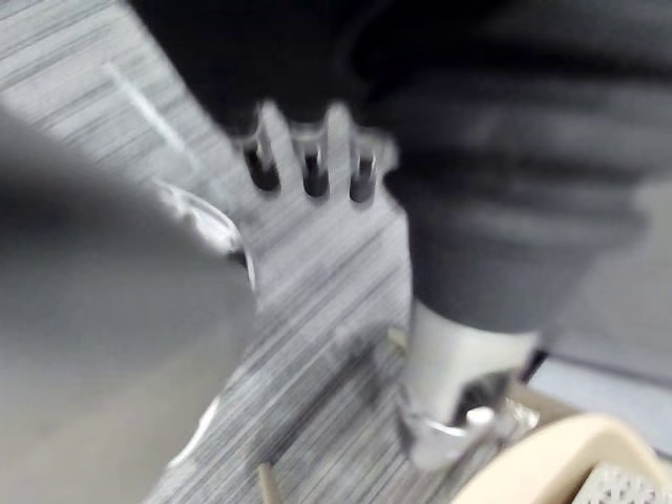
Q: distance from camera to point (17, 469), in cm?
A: The depth is 9.4 cm.
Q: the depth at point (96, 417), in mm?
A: That's 114 mm.
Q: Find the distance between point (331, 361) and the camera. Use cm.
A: Its depth is about 62.9 cm.
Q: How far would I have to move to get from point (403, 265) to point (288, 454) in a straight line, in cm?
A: Looks like 43.7 cm.
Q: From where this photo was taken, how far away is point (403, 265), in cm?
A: Its depth is about 70.2 cm.
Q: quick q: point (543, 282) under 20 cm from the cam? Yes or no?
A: yes
